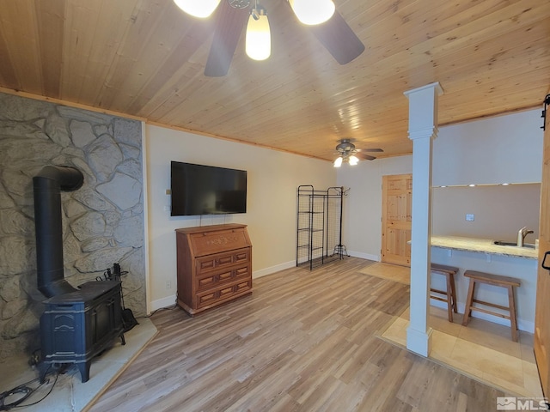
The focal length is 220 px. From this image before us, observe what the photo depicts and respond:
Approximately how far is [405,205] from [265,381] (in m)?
4.63

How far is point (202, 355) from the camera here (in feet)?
7.22

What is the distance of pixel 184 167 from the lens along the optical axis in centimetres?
313

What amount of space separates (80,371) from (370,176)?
5.87 meters

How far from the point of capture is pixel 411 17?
1.25m

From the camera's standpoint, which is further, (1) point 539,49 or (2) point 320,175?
(2) point 320,175

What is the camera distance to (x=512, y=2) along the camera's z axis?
1148 millimetres

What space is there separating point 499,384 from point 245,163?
3934 millimetres

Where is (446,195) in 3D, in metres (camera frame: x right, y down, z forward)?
(2.75, -0.17, 3.61)

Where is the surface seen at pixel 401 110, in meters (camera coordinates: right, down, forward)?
(1.43, -1.08, 2.54)

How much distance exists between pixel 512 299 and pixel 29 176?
17.2ft

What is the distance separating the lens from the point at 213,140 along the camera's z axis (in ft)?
11.8

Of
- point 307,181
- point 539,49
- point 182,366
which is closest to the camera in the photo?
point 539,49

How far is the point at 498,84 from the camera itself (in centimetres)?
199

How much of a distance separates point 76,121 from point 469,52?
360cm

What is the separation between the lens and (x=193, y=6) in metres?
0.82

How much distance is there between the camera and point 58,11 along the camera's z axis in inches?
48.4

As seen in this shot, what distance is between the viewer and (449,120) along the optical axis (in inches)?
114

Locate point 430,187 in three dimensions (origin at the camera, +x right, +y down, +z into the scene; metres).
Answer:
(1.49, -0.18, 2.14)

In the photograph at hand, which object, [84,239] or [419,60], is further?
[84,239]

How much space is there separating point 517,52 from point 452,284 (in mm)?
2572

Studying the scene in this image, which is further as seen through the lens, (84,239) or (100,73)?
(84,239)

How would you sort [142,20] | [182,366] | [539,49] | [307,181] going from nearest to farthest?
1. [142,20]
2. [539,49]
3. [182,366]
4. [307,181]
